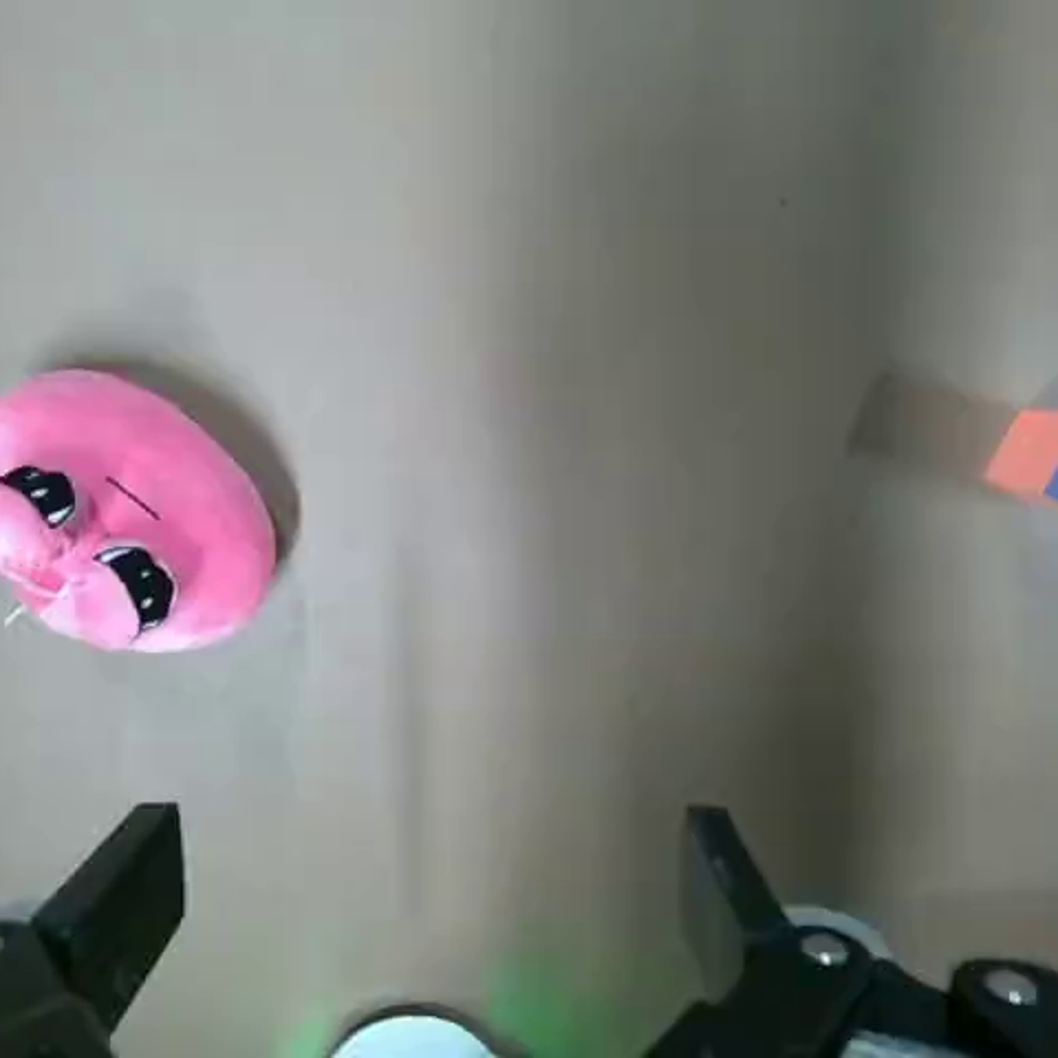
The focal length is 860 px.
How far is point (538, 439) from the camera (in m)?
0.616
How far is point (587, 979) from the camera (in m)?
0.727
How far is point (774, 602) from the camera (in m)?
0.665
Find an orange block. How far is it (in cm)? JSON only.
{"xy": [1021, 468], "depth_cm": 62.5}
